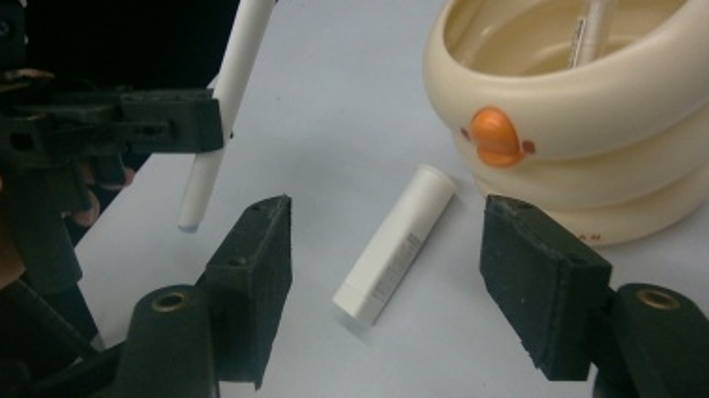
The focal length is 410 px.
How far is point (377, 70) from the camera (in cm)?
33.1
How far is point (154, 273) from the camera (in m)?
0.352
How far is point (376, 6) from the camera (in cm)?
38.4
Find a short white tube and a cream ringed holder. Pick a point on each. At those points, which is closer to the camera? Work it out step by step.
Short white tube: pixel (400, 243), depth: about 20.9 cm
Cream ringed holder: pixel (601, 126), depth: about 11.4 cm
Depths: 11.4 < 20.9
Closer: cream ringed holder
